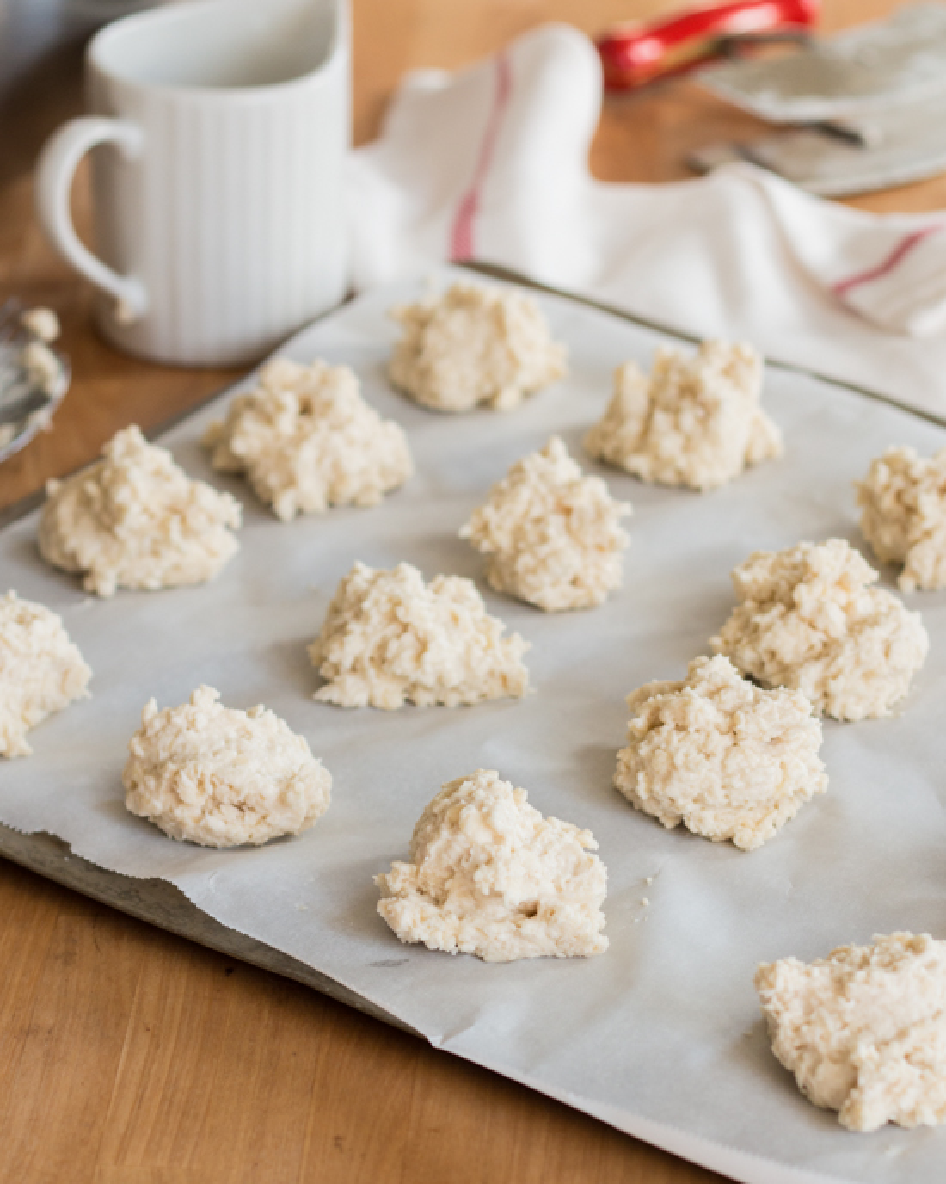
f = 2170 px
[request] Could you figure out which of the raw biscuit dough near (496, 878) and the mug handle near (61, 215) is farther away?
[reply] the mug handle
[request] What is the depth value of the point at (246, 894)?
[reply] 595 mm
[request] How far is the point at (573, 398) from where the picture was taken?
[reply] 797 mm
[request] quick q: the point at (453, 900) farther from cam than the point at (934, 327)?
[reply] nope
